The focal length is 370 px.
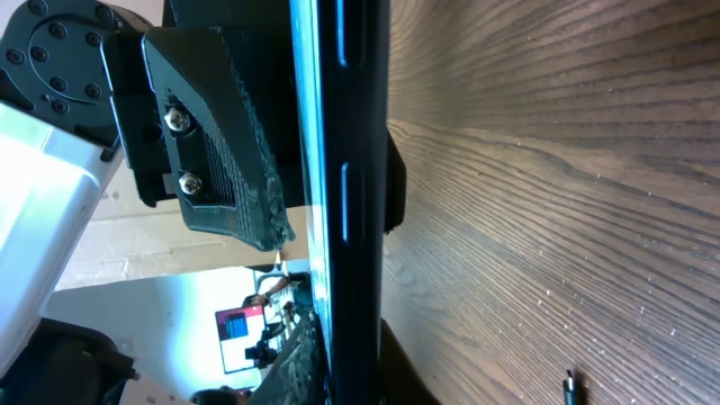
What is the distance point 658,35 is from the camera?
138 millimetres

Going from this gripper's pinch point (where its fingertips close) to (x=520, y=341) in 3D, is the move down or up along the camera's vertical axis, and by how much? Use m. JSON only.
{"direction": "down", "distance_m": 0.054}

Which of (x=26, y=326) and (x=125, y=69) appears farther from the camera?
(x=26, y=326)

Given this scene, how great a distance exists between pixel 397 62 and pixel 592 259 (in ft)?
0.833

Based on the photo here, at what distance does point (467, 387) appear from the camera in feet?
0.966

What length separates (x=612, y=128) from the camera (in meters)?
0.159

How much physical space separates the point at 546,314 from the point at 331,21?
21.5cm

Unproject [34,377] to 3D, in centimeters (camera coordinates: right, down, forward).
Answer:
(-22.7, 12.4, 25.5)

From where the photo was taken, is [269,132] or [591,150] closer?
[269,132]

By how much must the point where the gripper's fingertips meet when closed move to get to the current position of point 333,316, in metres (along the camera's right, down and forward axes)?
(-0.003, -0.017, -0.037)

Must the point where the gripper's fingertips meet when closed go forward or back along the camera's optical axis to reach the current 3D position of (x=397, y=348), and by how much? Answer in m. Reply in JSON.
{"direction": "back", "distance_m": 0.022}

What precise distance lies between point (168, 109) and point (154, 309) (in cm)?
362.3

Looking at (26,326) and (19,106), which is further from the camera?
(26,326)

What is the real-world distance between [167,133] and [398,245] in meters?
0.312

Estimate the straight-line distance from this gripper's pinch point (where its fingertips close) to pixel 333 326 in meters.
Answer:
0.039

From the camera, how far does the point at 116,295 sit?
3135mm

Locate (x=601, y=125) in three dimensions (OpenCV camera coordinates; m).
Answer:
(0.110, -0.034, 0.163)

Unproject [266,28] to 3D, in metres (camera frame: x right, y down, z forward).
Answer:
(-0.031, -0.059, 0.124)

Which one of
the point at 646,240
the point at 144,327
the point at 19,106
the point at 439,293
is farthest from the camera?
the point at 144,327

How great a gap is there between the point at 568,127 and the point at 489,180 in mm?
68

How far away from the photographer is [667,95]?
5.41 inches

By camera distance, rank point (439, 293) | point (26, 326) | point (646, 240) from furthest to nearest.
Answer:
point (439, 293) → point (26, 326) → point (646, 240)

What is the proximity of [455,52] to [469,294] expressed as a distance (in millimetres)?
181

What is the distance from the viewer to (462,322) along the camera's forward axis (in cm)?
29.2

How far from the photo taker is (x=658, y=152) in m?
0.142

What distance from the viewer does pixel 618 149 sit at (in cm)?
15.7

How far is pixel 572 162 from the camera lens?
18.0 centimetres
